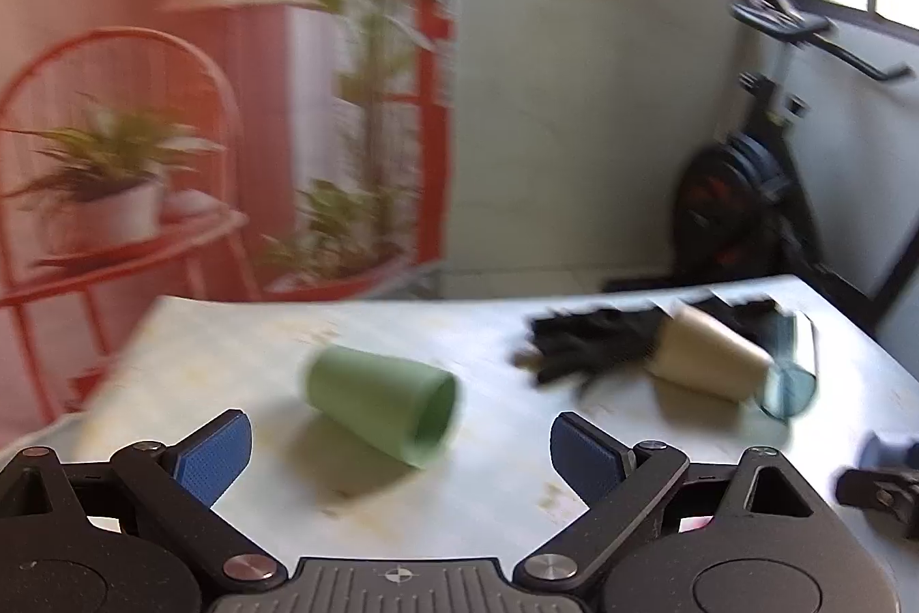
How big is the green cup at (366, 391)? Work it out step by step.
True size ≈ 12.1 cm
Opposite edges: (307, 365), (453, 429)
Apparent size = √((453 − 307)² + (429 − 365)²) = 159 px
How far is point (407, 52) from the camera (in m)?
0.921
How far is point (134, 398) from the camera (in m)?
0.408
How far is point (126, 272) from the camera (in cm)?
74.1
